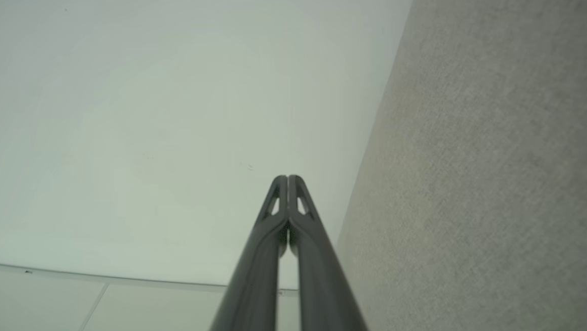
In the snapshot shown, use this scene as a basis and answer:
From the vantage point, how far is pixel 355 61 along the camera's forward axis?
0.530 metres

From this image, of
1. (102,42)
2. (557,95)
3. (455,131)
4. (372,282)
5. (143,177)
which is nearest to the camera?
(557,95)

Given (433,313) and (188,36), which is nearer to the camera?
(433,313)

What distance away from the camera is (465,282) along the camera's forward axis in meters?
0.173

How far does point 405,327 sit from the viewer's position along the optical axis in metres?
0.244

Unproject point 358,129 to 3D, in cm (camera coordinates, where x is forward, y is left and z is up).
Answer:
(61.6, -16.2, 9.1)

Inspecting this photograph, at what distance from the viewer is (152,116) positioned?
56.1cm

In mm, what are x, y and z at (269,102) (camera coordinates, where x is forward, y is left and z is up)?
(571, 57, 147)

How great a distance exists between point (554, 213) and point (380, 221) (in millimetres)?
215

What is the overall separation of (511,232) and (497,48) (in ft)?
0.384

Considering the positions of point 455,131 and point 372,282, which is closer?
point 455,131

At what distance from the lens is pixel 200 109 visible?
0.557m

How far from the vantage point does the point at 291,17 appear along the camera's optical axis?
48.6 cm

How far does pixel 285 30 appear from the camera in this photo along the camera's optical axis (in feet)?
1.635

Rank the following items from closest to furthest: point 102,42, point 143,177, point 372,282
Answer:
point 372,282 → point 102,42 → point 143,177

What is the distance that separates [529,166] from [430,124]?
0.100 meters

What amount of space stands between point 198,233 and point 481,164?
2.495ft

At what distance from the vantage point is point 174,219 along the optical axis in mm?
728

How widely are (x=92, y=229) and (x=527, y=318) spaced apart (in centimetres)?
98.6

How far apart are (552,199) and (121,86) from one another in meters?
0.681

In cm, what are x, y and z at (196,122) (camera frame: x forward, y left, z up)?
(57.3, 22.9, 10.2)

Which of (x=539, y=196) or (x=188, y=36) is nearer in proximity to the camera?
(x=539, y=196)

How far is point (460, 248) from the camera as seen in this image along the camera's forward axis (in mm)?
180
